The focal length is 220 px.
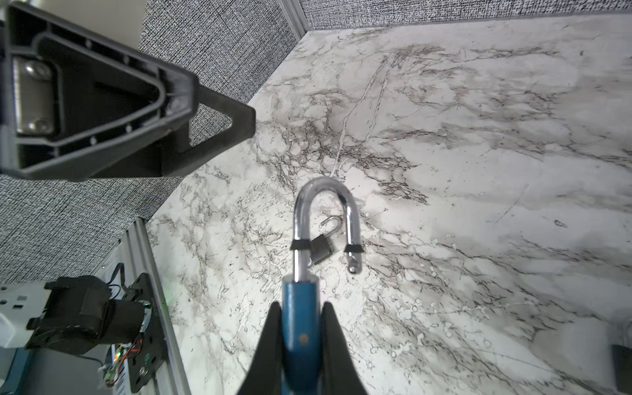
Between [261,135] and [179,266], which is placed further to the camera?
[261,135]

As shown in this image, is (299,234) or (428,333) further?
(428,333)

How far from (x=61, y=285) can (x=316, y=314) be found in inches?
17.21

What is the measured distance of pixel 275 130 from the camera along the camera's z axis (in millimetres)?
509

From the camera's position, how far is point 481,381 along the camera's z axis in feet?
0.612

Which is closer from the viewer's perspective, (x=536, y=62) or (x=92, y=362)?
(x=536, y=62)

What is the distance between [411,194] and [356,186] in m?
0.077

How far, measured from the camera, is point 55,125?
101mm

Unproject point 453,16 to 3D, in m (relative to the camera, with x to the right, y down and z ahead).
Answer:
(0.285, -0.314, 0.427)

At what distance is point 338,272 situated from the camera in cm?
28.8

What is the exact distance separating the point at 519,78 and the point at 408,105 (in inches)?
5.35

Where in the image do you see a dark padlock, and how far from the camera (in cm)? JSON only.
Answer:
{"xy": [321, 251], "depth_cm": 30.0}

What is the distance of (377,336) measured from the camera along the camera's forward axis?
235mm

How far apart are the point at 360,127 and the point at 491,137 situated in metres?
0.181

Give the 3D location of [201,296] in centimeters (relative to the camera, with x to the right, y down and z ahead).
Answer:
(-18.1, 17.2, 37.9)

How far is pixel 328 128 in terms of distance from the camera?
1.403ft

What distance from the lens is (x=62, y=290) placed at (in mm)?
312

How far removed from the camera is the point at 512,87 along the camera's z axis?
0.960ft
